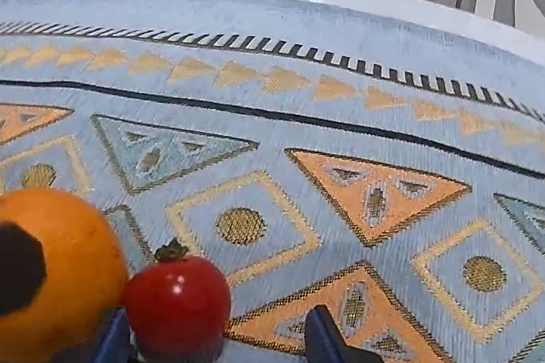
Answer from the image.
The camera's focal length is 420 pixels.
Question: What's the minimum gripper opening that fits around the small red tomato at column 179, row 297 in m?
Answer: 0.032 m.

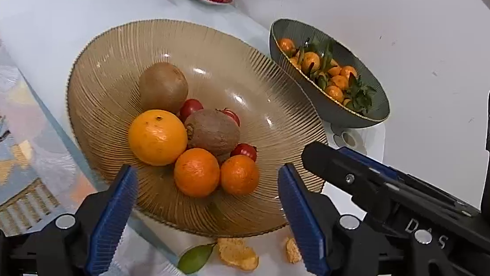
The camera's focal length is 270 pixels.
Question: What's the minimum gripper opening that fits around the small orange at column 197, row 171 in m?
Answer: 0.042 m.

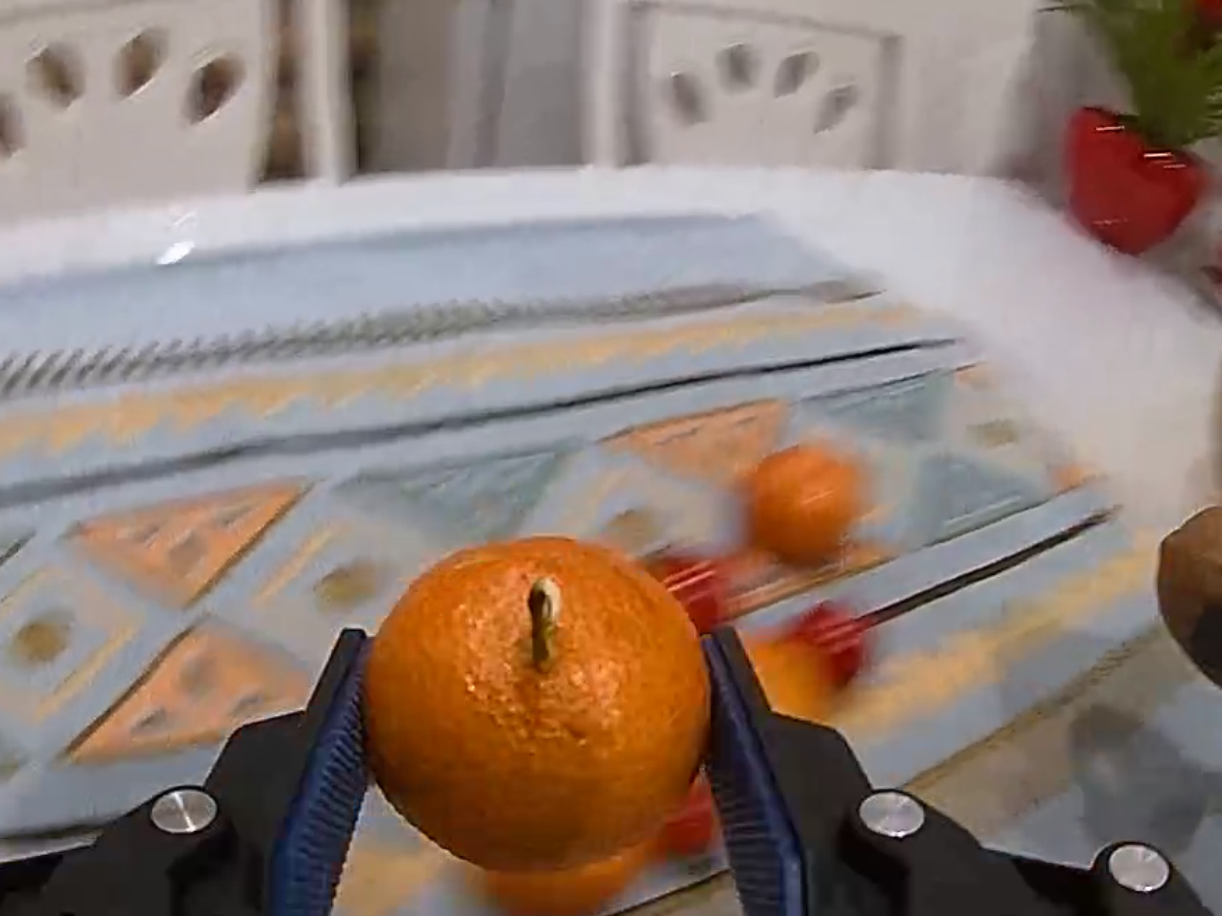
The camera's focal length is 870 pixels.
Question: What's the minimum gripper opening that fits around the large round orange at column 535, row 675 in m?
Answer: 0.042 m.

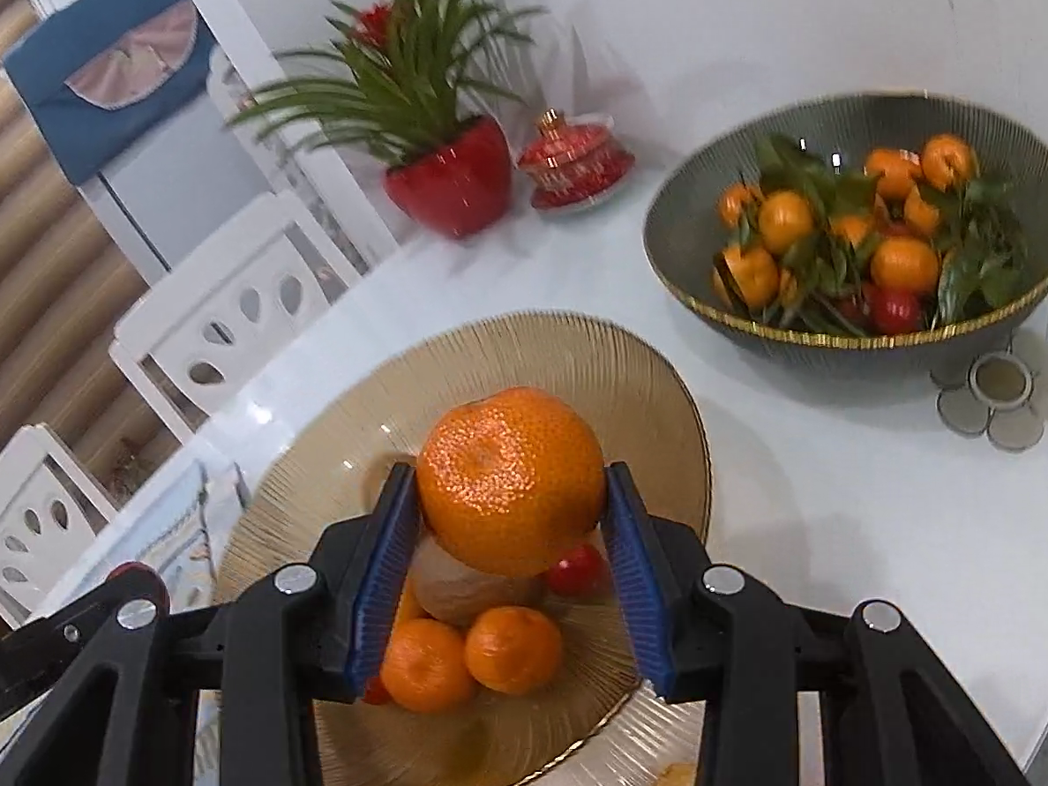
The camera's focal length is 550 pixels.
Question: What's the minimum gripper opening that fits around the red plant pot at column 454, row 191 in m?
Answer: 0.138 m.

